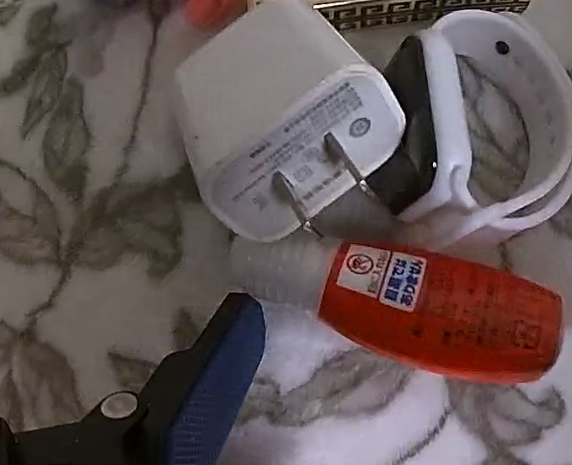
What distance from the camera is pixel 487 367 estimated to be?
0.100 m

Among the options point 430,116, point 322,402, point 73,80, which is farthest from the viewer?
point 73,80

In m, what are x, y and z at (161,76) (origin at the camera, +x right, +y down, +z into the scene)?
(-0.037, -0.043, 0.142)

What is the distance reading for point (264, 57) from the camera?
10.2 centimetres

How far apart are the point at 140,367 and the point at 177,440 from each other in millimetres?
53

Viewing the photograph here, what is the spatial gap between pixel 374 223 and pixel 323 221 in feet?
0.041

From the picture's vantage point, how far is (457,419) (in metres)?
0.117

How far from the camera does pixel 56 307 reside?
135 millimetres

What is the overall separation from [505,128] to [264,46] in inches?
2.68

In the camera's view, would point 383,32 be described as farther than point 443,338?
Yes

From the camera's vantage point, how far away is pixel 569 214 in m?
0.121

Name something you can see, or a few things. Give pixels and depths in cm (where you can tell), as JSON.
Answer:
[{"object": "floral blanket", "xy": [9, 176], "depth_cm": 14.3}, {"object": "orange bottle", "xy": [456, 319], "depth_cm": 10.2}, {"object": "white smartwatch", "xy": [474, 125]}, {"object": "white plug adapter", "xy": [280, 125], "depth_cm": 9.2}]

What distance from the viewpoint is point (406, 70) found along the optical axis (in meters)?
0.103

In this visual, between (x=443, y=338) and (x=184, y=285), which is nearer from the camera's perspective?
(x=443, y=338)

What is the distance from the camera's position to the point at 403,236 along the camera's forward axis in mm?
119

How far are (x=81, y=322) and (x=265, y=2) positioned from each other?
0.095m

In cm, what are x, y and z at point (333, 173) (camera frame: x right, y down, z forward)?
(0.9, -1.2, 10.3)

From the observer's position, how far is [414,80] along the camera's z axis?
3.97 inches
